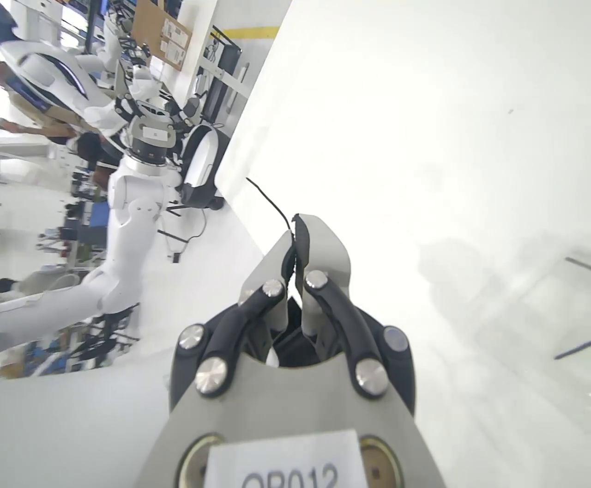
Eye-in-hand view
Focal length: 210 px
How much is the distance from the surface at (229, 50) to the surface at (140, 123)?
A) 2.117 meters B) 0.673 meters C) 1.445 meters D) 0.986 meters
A
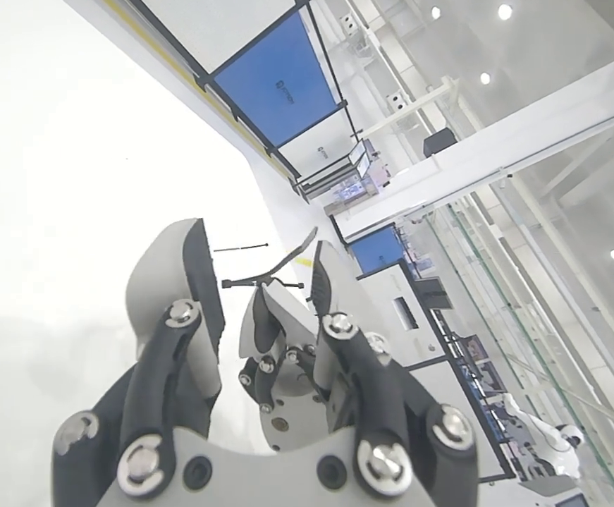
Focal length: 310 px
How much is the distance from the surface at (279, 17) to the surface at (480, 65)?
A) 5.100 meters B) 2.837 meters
B
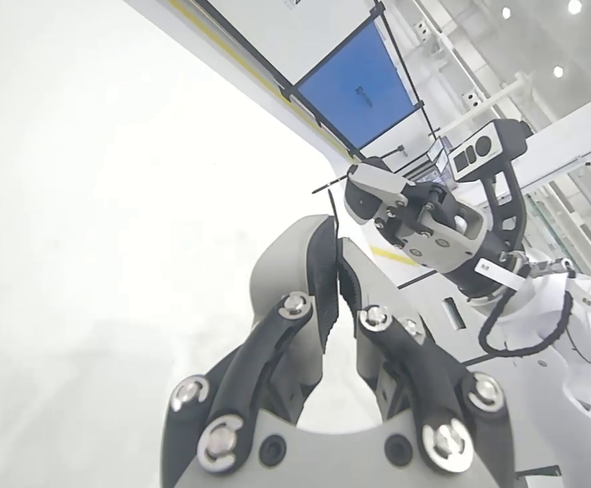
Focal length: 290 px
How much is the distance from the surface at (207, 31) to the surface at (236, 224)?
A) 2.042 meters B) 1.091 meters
A
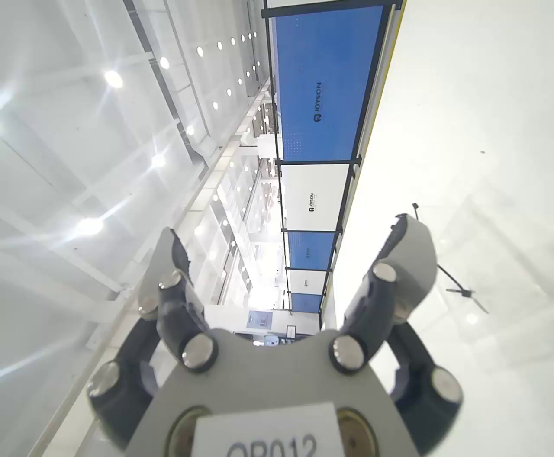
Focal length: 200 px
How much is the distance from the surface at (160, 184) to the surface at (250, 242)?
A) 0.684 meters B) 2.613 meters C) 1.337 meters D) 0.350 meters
B
